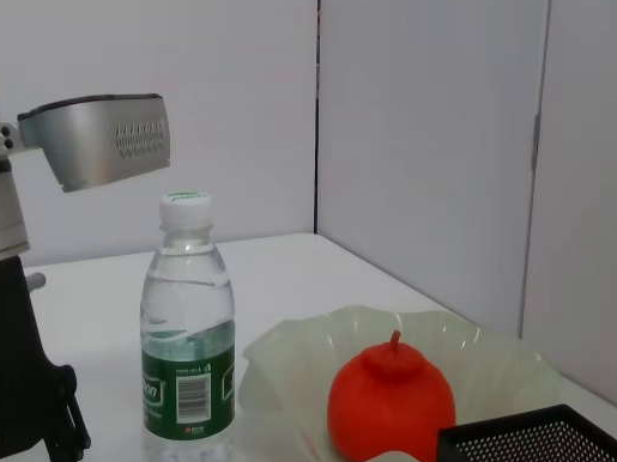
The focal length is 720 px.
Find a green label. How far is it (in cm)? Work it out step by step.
Pixel: (193, 396)
Opposite edges: (143, 395), (234, 392)
Size in the image = sqrt((234 - 143)**2 + (395 - 392)**2) = 91 px
Physical size ~ 5.6 cm
Distance = focal length * physical size / size in the image = 720 * 5.6 / 91 = 44.3 cm
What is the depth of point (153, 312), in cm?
44.3
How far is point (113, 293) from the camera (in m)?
0.76
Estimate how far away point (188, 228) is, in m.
0.44
